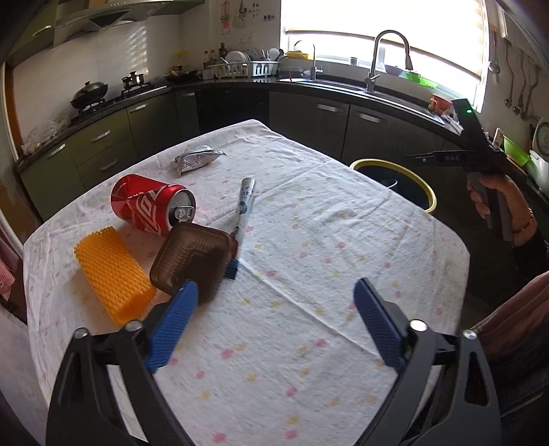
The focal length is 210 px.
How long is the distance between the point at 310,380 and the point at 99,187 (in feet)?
1.404

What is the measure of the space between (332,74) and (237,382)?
5.032 feet

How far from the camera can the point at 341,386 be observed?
0.412 feet

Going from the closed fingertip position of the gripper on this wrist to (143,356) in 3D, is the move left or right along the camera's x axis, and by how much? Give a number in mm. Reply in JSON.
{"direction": "left", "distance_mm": 47}

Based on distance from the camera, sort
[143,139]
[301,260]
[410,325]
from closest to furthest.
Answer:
[410,325]
[301,260]
[143,139]

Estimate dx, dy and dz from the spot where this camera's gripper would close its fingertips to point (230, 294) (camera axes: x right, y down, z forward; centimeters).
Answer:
(-4.0, 2.9, 5.8)

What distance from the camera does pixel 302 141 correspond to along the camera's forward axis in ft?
3.096

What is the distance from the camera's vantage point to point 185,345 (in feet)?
0.488

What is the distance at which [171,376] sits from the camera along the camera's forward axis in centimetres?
12.7

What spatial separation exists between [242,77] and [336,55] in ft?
2.182

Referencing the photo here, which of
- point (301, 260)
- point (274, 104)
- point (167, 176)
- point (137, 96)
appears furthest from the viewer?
point (137, 96)

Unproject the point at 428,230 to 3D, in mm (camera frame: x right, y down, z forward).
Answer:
(235, 6, 255)

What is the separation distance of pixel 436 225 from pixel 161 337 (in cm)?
36.8

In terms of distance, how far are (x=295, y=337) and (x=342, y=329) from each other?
0.042 meters

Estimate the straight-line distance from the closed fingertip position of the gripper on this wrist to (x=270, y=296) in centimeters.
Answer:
6.6

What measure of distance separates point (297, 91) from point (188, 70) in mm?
1218

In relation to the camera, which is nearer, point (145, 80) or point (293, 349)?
point (293, 349)

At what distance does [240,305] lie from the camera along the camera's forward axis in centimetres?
18.1

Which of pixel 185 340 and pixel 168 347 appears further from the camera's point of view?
pixel 185 340

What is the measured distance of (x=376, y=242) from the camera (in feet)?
0.782

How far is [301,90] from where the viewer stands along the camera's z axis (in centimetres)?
77.9

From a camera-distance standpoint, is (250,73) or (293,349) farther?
(250,73)

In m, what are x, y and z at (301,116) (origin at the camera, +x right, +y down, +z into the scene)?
(0.131, -0.501, 0.866)

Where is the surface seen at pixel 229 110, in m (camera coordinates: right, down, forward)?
(-0.247, -0.670, 1.073)

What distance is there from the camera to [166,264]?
0.588 ft

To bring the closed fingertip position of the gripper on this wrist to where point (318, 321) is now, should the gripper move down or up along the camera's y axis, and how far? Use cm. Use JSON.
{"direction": "down", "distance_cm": 5.0}

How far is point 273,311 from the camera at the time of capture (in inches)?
6.99
